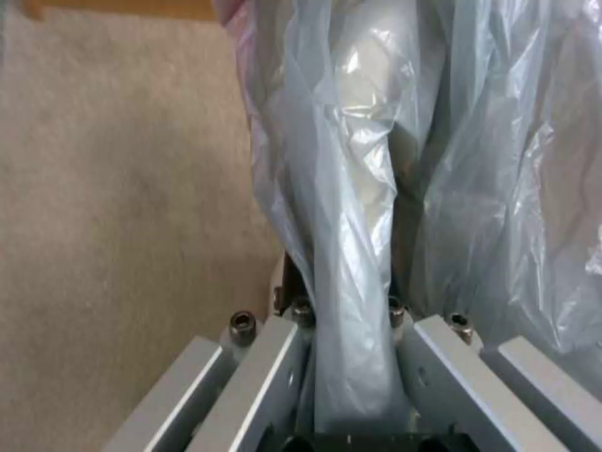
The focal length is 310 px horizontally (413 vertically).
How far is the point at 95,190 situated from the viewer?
0.332 m

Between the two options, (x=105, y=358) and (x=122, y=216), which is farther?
(x=122, y=216)

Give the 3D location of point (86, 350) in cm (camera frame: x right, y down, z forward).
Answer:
(-20.2, 8.8, 28.5)

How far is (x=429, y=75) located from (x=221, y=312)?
28.0 centimetres

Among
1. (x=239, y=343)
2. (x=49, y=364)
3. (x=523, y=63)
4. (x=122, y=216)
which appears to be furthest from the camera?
(x=122, y=216)

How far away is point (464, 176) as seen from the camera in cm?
12.9

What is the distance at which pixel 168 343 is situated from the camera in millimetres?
307

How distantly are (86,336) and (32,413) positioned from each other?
56mm

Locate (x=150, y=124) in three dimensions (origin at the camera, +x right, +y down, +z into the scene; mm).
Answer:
(-185, -93, 373)

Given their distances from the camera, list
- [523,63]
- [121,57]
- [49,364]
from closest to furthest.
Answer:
1. [523,63]
2. [49,364]
3. [121,57]

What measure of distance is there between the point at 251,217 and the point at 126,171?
0.477ft

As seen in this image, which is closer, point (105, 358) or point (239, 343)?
point (239, 343)

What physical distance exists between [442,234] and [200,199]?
293 millimetres

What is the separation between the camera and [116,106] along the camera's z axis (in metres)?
0.367

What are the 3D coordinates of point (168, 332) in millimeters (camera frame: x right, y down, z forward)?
(-135, 81, 310)

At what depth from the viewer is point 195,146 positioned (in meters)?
0.381

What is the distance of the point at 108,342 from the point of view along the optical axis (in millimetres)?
293

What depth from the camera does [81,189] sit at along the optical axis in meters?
0.329

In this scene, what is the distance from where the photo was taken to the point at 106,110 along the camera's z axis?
362 millimetres

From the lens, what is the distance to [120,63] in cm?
38.4

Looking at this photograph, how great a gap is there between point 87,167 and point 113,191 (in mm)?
35

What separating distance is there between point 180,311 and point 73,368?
0.097m

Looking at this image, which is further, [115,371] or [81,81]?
[81,81]
